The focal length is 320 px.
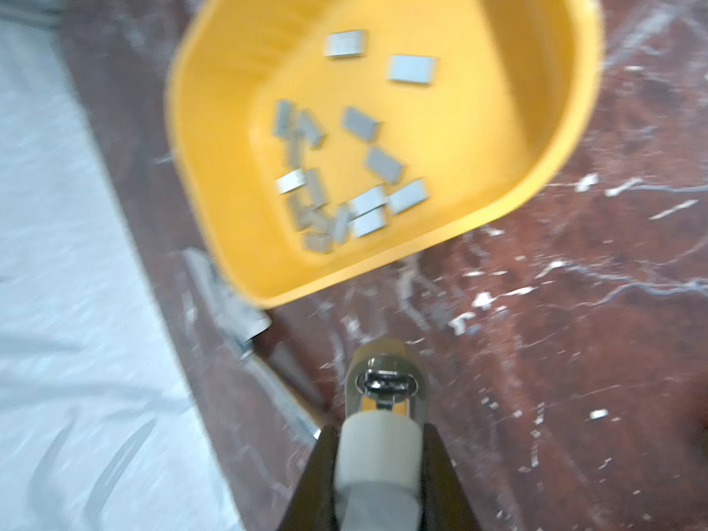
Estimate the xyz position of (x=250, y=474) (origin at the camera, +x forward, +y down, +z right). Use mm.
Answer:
(448, 260, -136)

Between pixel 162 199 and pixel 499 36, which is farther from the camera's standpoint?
pixel 162 199

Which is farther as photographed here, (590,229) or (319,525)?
(590,229)

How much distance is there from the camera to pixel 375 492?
70 millimetres

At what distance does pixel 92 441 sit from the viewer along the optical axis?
46.4 cm

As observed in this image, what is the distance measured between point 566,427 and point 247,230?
0.248 meters

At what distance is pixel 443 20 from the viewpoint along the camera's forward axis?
0.533 feet

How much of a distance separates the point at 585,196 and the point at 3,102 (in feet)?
2.378

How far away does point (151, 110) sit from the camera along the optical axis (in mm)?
373

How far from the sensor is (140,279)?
528 millimetres

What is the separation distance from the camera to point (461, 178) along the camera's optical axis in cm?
17.7

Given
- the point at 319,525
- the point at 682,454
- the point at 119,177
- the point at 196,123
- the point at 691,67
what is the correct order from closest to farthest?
the point at 319,525, the point at 691,67, the point at 682,454, the point at 196,123, the point at 119,177

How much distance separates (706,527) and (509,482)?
3.76 inches

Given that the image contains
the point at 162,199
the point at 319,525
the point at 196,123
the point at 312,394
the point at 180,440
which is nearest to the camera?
the point at 319,525

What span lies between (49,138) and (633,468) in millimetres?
755

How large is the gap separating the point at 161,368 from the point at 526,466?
0.528 meters

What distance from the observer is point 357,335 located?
0.860 feet

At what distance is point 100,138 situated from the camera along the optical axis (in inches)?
18.66

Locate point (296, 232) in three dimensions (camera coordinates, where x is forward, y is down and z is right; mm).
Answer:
(268, -25, -46)

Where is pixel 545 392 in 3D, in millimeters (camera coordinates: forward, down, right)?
(180, 70, 113)

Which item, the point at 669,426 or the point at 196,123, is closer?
the point at 669,426

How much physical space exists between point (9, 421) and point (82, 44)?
44.1 centimetres

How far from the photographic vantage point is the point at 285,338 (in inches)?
12.77
